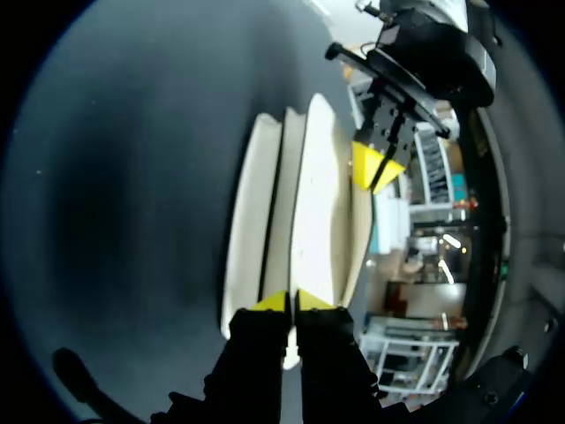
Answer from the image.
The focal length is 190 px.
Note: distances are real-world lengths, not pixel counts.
What is the distance between the point at <182, 312> and the point at <219, 148>, measured point to point? ~122 mm
How far from the camera would you say the point at <418, 331> is? ~2061 mm
I'd like to know which is nearer the camera: the point at <348, 223> or the point at <202, 281>. the point at <202, 281>
Give me the depth of the point at <162, 285>. ~92 mm
The point at <219, 148>: more than 71 mm from the lens or not? yes
